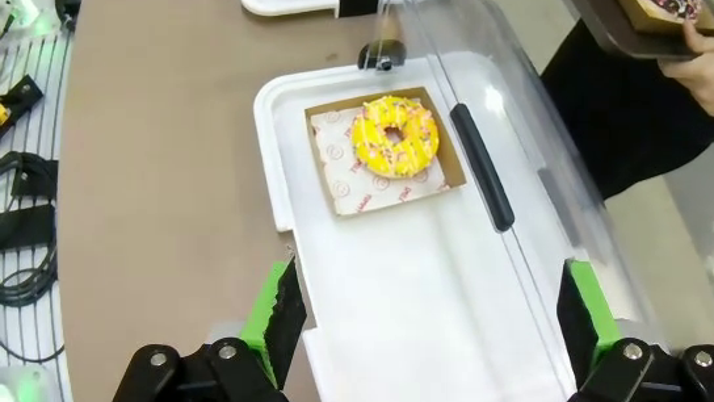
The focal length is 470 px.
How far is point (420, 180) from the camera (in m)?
0.504
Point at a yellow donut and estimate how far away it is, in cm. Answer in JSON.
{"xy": [395, 159], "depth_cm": 49.0}
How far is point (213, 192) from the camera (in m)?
0.465
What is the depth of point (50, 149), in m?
0.583
